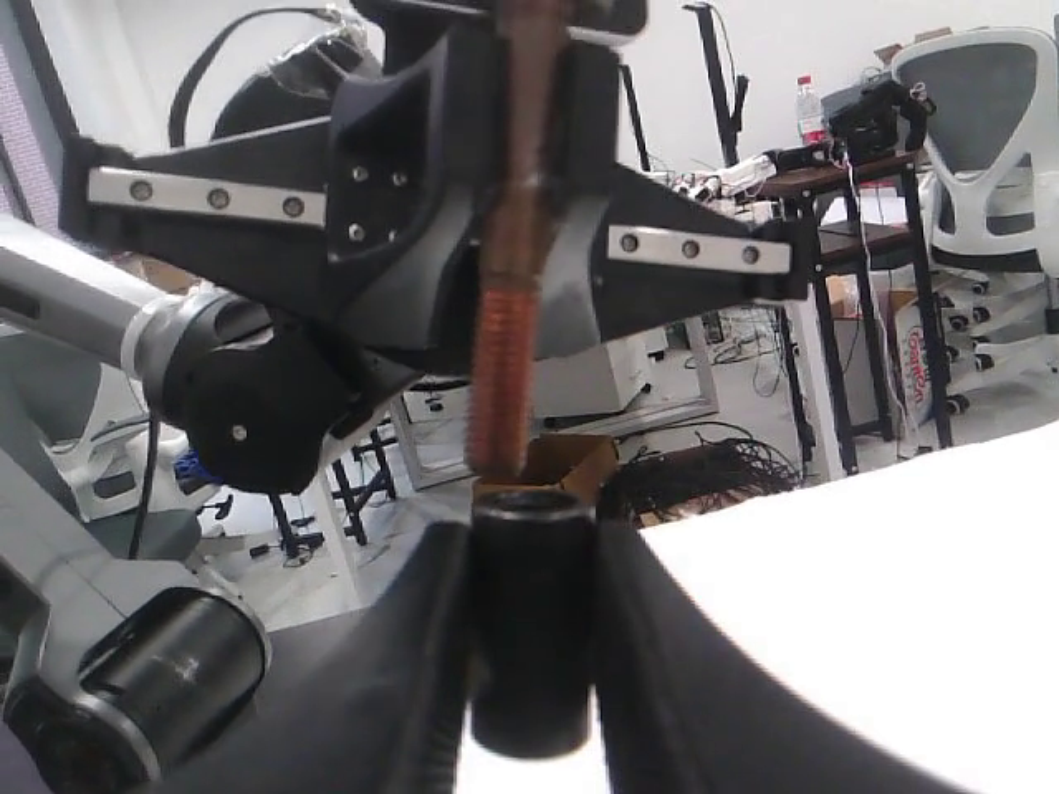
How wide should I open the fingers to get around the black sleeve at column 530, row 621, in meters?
About 0.016m, judging by the image.
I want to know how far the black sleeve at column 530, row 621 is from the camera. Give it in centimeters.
It's roughly 10.4cm from the lens.
